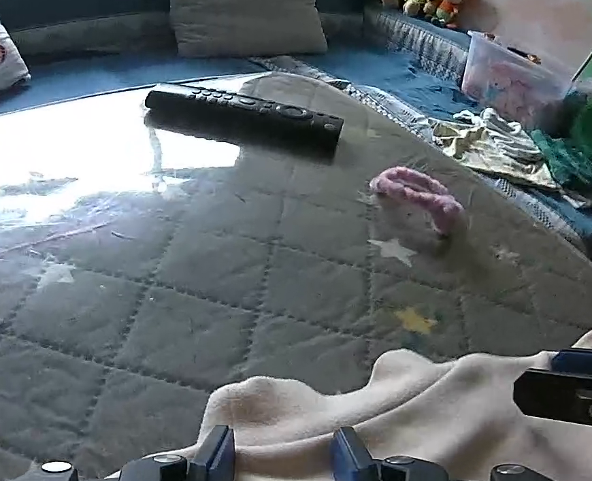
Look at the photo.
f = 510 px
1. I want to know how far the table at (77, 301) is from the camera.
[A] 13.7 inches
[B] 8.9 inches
[B]
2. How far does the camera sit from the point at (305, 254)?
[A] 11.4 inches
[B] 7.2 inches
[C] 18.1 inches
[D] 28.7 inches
[A]
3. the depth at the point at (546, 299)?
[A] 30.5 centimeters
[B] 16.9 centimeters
[A]
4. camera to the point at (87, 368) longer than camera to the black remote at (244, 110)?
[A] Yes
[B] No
[B]
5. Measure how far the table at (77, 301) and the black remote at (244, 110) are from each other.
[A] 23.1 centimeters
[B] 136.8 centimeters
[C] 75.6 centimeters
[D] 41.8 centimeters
[A]
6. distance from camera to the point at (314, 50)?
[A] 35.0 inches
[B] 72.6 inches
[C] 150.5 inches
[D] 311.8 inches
[B]
